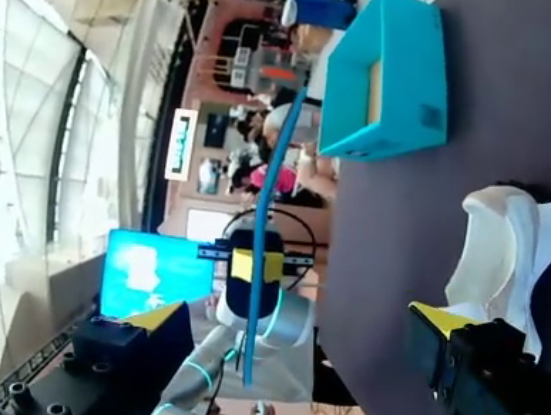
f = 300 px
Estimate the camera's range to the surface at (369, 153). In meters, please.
0.660
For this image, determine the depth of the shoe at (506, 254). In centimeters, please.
23.9
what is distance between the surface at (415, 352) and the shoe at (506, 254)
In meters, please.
0.233
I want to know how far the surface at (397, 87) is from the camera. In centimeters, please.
43.3
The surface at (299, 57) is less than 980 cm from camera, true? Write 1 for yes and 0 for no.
1
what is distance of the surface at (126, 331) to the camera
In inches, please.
2.9
